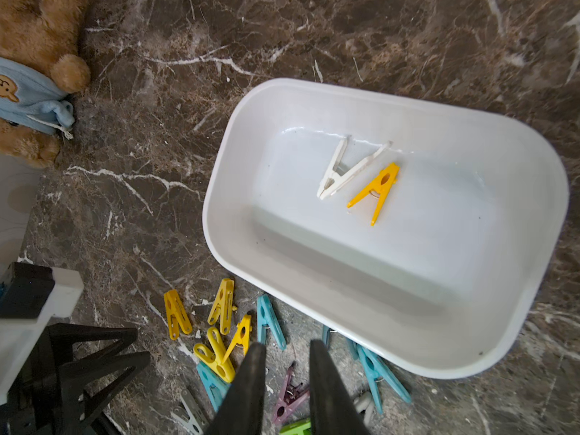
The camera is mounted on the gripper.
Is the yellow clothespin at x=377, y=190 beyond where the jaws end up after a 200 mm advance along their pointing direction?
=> no
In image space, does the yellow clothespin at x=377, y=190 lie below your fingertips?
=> no
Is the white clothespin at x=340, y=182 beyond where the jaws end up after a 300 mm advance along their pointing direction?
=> no
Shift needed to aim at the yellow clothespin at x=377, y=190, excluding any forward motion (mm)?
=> 82 mm to the right, 8 mm up
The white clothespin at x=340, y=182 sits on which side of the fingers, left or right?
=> right
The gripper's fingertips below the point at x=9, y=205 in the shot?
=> yes
